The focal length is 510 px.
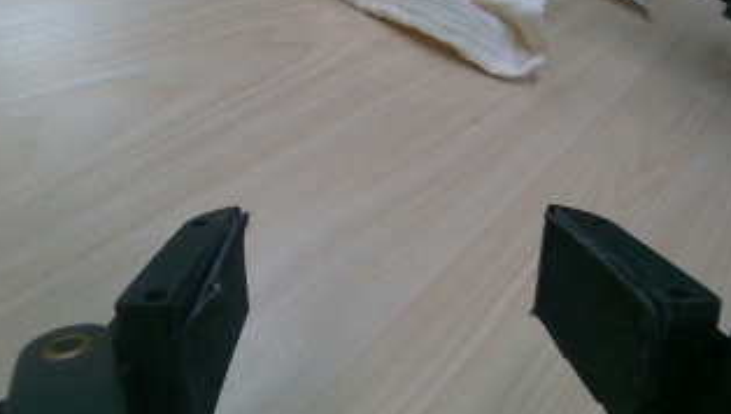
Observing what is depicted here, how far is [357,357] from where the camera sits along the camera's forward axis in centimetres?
16.8

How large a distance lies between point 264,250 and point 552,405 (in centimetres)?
11.6

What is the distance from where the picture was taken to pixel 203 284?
0.077 meters

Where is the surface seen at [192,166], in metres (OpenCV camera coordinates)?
(-0.068, -0.016, 0.195)

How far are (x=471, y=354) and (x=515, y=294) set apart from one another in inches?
1.42

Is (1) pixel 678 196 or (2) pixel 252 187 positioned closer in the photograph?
(2) pixel 252 187

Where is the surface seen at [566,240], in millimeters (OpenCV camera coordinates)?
(36, 6, 92)

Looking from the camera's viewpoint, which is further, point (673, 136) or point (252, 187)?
point (673, 136)

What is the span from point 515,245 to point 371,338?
0.082 meters

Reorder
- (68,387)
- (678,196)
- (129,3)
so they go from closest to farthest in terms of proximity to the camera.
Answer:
(68,387) < (129,3) < (678,196)

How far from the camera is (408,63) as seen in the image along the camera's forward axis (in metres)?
0.279

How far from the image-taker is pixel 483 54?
0.297 meters

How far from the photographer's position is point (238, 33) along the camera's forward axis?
25.3cm

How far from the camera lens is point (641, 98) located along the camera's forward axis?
329 mm

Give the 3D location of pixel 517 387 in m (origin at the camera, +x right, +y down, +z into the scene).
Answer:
(0.054, 0.064, 0.179)

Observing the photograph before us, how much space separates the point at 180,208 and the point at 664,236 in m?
0.225

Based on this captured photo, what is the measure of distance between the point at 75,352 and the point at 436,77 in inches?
9.64

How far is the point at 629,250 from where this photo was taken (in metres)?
0.084

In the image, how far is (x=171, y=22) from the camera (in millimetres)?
244

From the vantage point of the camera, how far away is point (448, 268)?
0.201 meters

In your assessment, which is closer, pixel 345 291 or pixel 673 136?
pixel 345 291

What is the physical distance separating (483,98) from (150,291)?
0.788 feet

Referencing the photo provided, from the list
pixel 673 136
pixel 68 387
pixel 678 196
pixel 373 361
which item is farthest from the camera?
pixel 673 136
